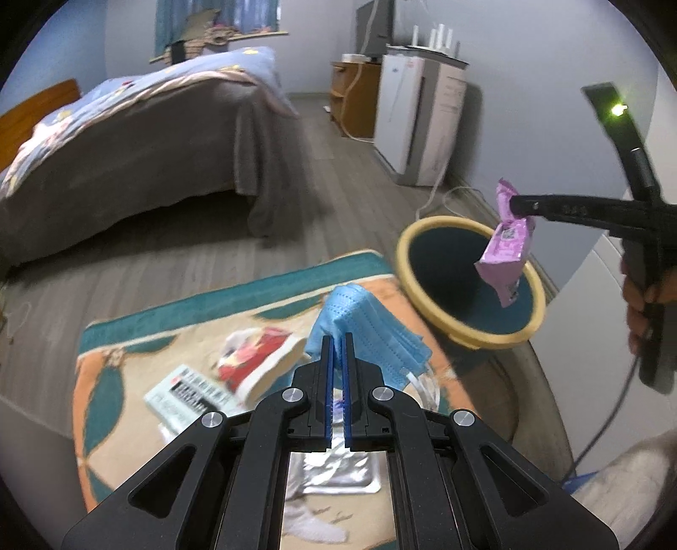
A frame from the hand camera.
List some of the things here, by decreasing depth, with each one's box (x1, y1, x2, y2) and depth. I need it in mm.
wooden cabinet: [330, 62, 381, 138], 1212 mm
white air purifier: [374, 48, 467, 187], 746 mm
trash bin: [396, 216, 545, 371], 472 mm

